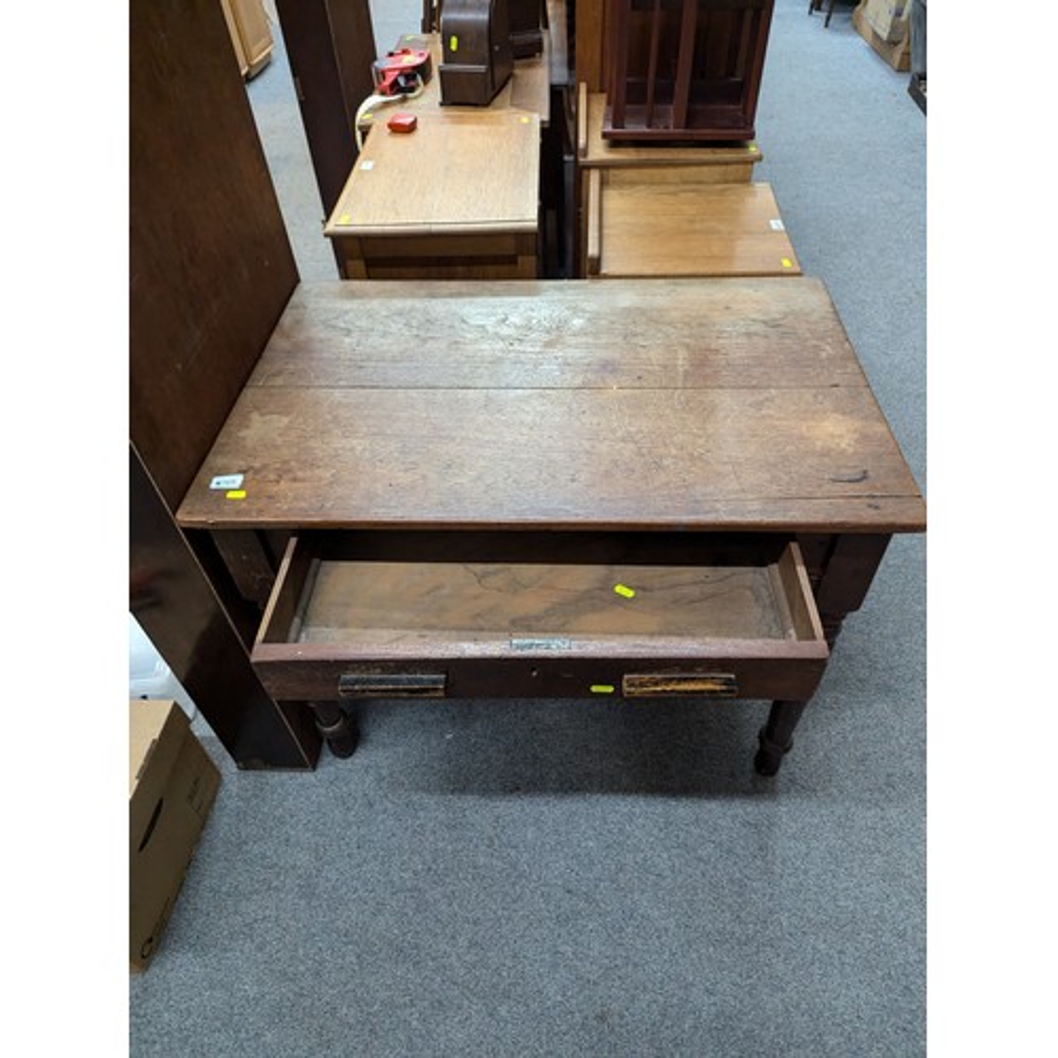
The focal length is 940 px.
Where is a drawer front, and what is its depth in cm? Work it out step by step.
Location: (538, 676)
Endpoints: (254, 667), (822, 676)
Span in the image = sqrt((822 - 254)^2 + (676 - 667)^2) = 568 px
Physical span: about 73.2 cm
Distance from the camera = focal length * physical span / span in the image = 940 * 73.2 / 568 = 121.1 cm
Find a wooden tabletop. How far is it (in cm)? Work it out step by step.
Location: (559, 411)
Endpoints: (229, 417), (877, 411)
Span in the image = sqrt((877 - 229)^2 + (417 - 411)^2) = 648 px
Physical span: about 91.2 cm
Distance from the camera = focal length * physical span / span in the image = 940 * 91.2 / 648 = 132.3 cm
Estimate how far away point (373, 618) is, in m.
1.37
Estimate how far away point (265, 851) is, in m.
1.54
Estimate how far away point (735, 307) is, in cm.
148.2
